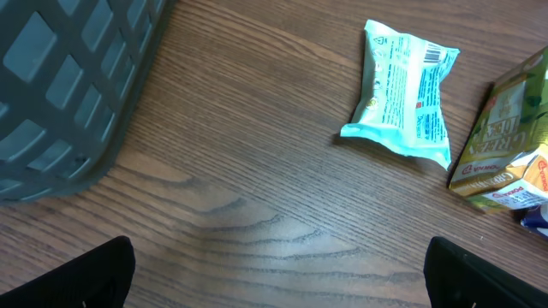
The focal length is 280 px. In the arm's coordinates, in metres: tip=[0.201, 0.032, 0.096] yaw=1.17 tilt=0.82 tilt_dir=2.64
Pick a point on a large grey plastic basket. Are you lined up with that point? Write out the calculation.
Large grey plastic basket: at (79, 44)
Where the gripper would land if lowered vertically: (255, 255)
Error right in the picture ≈ -0.087 m
Error up in the picture ≈ 0.086 m
Picture right, in the arm's axes = (cos(yaw), sin(yaw)) = (cos(1.17), sin(1.17)) = (0.390, 0.921)
Picture up, in the arm's axes = (-sin(yaw), cos(yaw)) = (-0.921, 0.390)
Move = error right × picture right + error up × picture up = -0.087 × (0.390, 0.921) + 0.086 × (-0.921, 0.390) = (-0.113, -0.047) m
New position = tip + move = (0.201, 0.032) + (-0.113, -0.047) = (0.088, -0.015) m
Length of the move = √((-0.113)² + (-0.047)²) = 0.122 m
Lined up (within 0.02 m)? 0.122 ≥ 0.02, so no
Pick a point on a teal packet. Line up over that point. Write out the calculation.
Teal packet: at (408, 63)
Where the gripper would land if lowered vertically: (255, 255)
Error right in the picture ≈ 0.122 m
Error up in the picture ≈ 0.155 m
Picture right, in the arm's axes = (cos(yaw), sin(yaw)) = (cos(1.17), sin(1.17)) = (0.390, 0.921)
Picture up, in the arm's axes = (-sin(yaw), cos(yaw)) = (-0.921, 0.390)
Move = error right × picture right + error up × picture up = 0.122 × (0.390, 0.921) + 0.155 × (-0.921, 0.390) = (-0.095, 0.173) m
New position = tip + move = (0.201, 0.032) + (-0.095, 0.173) = (0.106, 0.205) m
Length of the move = √((-0.095)² + 0.173²) = 0.197 m
Lined up before the move (within 0.02 m)? 0.197 ≥ 0.02, so no
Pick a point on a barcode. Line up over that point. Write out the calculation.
Barcode: at (432, 56)
Where the gripper would land if lowered vertically: (255, 255)
Error right in the picture ≈ 0.146 m
Error up in the picture ≈ 0.164 m
Picture right, in the arm's axes = (cos(yaw), sin(yaw)) = (cos(1.17), sin(1.17)) = (0.390, 0.921)
Picture up, in the arm's axes = (-sin(yaw), cos(yaw)) = (-0.921, 0.390)
Move = error right × picture right + error up × picture up = 0.146 × (0.390, 0.921) + 0.164 × (-0.921, 0.390) = (-0.094, 0.198) m
New position = tip + move = (0.201, 0.032) + (-0.094, 0.198) = (0.107, 0.230) m
Length of the move = √((-0.094)² + 0.198²) = 0.219 m
Lined up before the move (within 0.02 m)? 0.219 ≥ 0.02, so no
